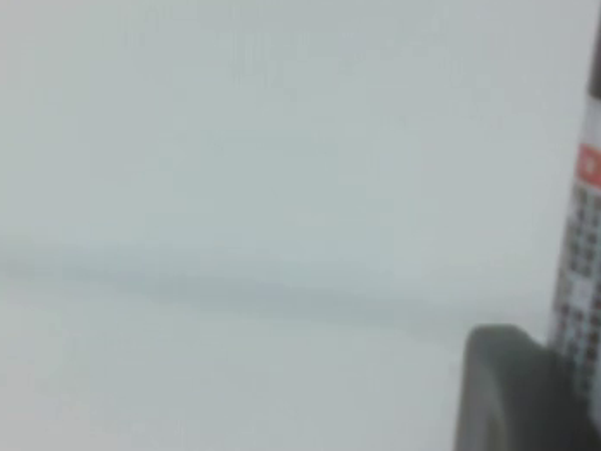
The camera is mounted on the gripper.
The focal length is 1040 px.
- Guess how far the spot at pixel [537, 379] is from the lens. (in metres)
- 0.101m.
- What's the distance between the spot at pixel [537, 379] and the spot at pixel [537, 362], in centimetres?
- 0.4cm.
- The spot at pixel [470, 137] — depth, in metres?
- 0.528m.
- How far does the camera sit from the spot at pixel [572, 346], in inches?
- 4.1in.
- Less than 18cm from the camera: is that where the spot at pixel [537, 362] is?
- Yes.
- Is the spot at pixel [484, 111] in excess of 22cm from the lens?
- Yes.
